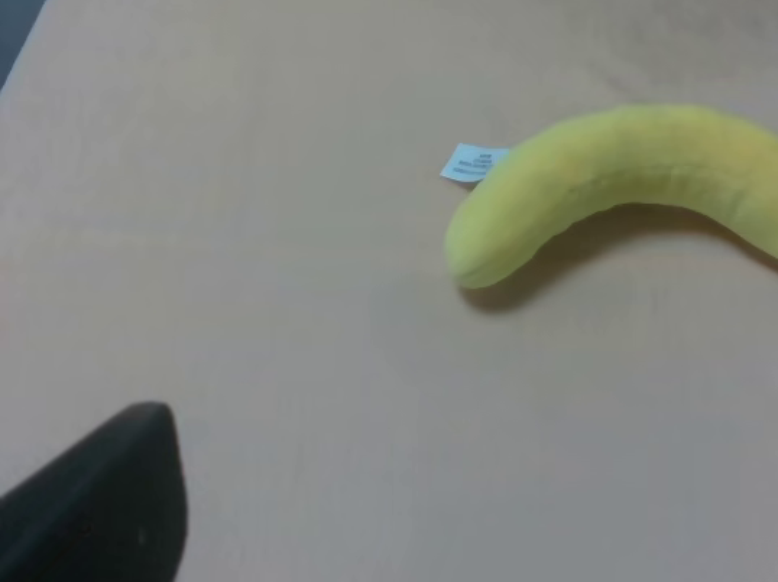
Q: Which side edge of the frame is the banana near (x=709, y=162) farthest from: left or right?
A: right B: left
A: B
Q: When the small white tag near (x=470, y=162) is pulled away from the banana near (x=709, y=162), which side of the small white tag near (x=470, y=162) goes last, left or right?
A: right B: left
A: A
